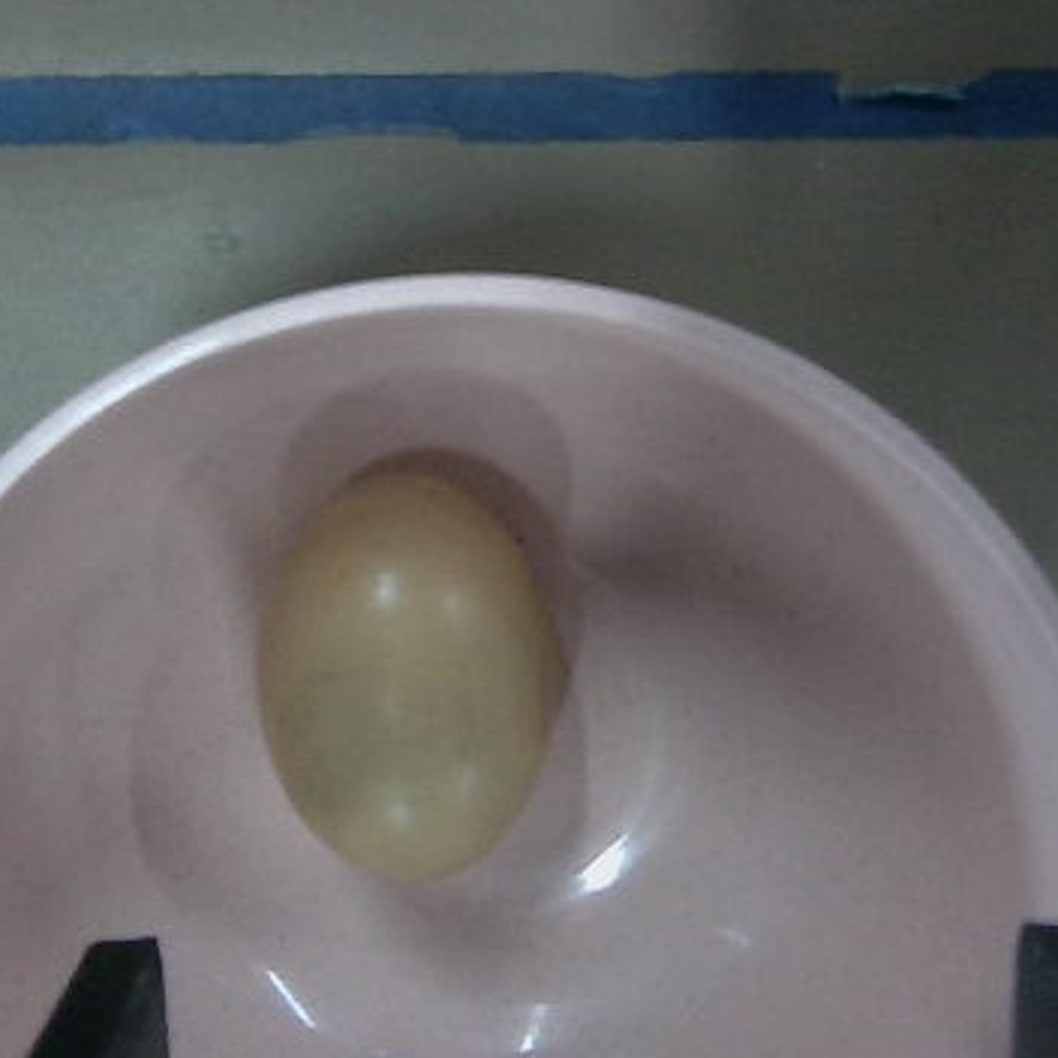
1. I'm about to grab the egg. How wide is it? Give it in centimeters. Round it. Say it as you would aloud.
Four centimetres.
2. Estimate the camera's range to the egg. Give it in centimeters. Round it. Say it as you would aloud.
Nineteen centimetres.
